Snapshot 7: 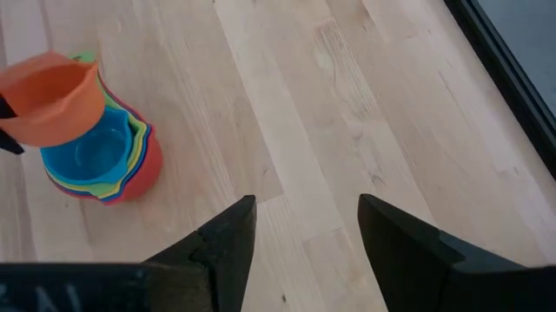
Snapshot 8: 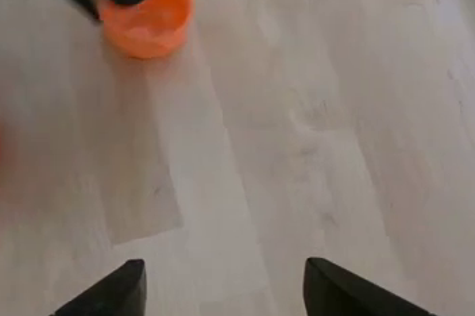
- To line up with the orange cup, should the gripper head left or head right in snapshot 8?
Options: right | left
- left
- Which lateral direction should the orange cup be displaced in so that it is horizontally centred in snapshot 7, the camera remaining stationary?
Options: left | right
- right
